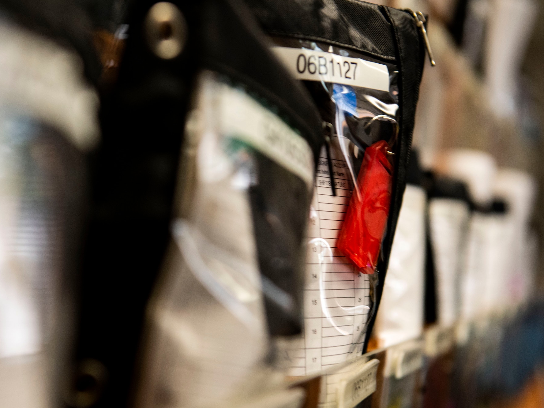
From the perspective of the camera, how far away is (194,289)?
23 cm

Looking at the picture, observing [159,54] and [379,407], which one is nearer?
[159,54]

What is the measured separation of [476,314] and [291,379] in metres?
0.67

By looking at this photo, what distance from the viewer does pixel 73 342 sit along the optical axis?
0.24 metres

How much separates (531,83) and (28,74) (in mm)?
2015

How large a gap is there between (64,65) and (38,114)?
0.04 metres

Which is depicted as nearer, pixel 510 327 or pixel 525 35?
pixel 510 327

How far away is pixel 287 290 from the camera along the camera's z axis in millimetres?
275

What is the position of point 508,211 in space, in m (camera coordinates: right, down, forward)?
(0.58, 0.02, 1.09)

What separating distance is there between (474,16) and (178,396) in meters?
1.12

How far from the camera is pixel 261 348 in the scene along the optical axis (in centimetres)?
25

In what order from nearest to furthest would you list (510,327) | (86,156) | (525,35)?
(86,156) → (510,327) → (525,35)

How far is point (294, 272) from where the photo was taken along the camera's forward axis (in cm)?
29

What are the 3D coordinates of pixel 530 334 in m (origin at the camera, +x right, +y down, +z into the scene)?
(0.79, 0.40, 1.36)

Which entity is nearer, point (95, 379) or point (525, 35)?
point (95, 379)

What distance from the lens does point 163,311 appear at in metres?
0.22

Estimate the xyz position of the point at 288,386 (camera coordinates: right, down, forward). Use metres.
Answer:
(0.01, 0.12, 0.31)

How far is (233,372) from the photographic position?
245mm

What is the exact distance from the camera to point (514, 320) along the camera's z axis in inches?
46.4

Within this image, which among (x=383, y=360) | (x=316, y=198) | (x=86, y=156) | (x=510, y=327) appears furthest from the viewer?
(x=510, y=327)

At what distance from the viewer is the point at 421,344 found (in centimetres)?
58

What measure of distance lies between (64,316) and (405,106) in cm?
31

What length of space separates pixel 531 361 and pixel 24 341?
5.17ft
